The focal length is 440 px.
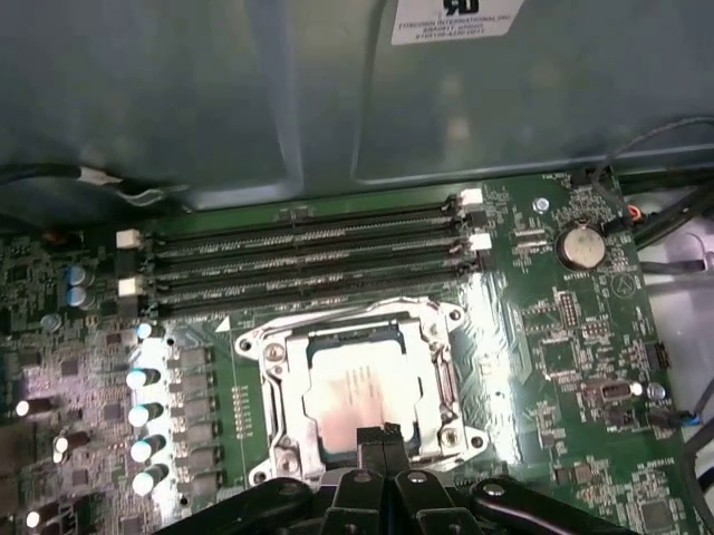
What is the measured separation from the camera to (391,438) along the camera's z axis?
14.6 cm

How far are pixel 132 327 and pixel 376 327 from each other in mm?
106

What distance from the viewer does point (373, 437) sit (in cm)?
14.8

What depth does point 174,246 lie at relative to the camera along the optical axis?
0.641 feet

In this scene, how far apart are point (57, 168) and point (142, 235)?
0.144 ft

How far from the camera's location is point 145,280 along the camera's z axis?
0.183 m

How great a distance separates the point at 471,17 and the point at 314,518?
0.123 m

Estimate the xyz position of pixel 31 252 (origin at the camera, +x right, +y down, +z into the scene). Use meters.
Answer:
(-0.143, -0.009, 0.194)

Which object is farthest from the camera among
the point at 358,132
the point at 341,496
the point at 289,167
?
the point at 289,167

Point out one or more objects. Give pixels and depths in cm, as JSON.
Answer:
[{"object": "cpu", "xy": [359, 385], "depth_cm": 18.6}, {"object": "coin battery", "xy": [577, 242], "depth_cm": 20.6}]

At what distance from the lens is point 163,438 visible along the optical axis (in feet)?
0.605

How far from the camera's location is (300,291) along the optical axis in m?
0.196

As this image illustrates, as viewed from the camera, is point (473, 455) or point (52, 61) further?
point (473, 455)

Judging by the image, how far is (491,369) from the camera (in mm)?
199

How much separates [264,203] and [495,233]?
10.9cm

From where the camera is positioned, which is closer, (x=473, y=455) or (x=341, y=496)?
(x=341, y=496)

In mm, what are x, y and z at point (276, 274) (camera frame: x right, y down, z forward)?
(-35, 1, 198)

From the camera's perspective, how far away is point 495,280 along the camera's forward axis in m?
0.206
